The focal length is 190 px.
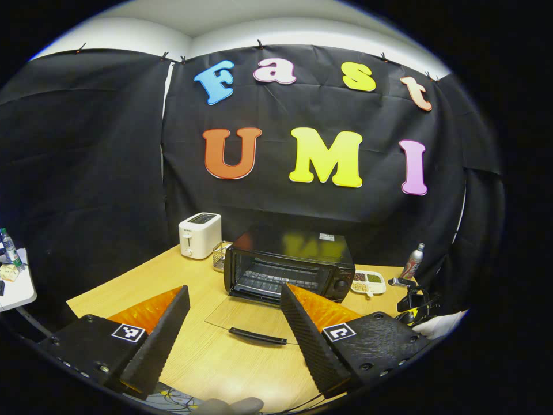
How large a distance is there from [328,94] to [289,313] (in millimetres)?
946

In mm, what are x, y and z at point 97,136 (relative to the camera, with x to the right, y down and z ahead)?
(-742, -370, 446)

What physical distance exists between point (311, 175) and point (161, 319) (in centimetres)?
79.7

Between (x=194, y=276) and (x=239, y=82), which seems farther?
(x=239, y=82)

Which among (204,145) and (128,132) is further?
(204,145)

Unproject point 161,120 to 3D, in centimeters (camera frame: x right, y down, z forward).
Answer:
(-58.4, -54.5, 73.9)

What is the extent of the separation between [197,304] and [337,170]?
0.78 metres

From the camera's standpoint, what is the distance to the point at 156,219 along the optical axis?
84.9 cm

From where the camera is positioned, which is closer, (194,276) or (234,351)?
(234,351)

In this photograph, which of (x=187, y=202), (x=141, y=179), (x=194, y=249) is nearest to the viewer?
(x=194, y=249)

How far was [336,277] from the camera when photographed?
1.252 feet

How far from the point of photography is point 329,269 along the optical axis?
39.4cm

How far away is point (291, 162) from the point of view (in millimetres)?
801

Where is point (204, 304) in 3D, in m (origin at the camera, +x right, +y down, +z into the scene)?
(-0.186, 0.306, 0.414)

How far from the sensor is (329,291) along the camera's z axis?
393 millimetres

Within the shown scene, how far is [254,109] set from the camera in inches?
30.26

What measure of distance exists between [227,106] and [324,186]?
651 mm

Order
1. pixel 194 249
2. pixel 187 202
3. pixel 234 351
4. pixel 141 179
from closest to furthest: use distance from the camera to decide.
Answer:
pixel 234 351 < pixel 194 249 < pixel 141 179 < pixel 187 202

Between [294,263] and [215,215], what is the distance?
18.65 inches

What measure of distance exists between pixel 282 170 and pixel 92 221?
36.31 inches

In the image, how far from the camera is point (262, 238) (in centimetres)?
50.2

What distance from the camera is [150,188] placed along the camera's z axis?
781 mm

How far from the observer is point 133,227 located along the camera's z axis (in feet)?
2.36
